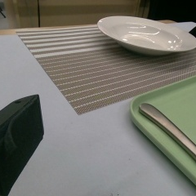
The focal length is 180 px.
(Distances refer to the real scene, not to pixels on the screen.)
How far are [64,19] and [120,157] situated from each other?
5.240ft

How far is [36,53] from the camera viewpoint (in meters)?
0.313

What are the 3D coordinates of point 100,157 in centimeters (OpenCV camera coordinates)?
(0.2, 5.4, 16.0)

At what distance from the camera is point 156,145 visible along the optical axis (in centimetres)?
16.5

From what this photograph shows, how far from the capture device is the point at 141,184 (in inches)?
5.62

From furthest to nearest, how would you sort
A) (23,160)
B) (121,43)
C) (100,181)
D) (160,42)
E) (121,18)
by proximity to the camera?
(121,18) → (160,42) → (121,43) → (100,181) → (23,160)

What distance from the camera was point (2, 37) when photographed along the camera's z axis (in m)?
0.354

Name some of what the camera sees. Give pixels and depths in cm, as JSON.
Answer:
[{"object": "knife", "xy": [190, 150], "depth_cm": 16.1}, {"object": "plate", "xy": [148, 34], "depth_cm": 43.0}]

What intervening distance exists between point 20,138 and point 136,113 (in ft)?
0.494

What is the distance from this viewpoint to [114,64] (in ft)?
1.010

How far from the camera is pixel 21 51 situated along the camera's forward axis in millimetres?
315

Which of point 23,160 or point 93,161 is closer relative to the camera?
point 23,160

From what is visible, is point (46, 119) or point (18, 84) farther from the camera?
point (18, 84)

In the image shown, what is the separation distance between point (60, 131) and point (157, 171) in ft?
0.325

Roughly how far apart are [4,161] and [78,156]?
0.102m

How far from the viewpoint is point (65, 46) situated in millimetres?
349

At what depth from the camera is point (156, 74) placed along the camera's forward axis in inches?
11.58

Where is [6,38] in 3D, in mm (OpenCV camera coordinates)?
(-175, -113, 351)
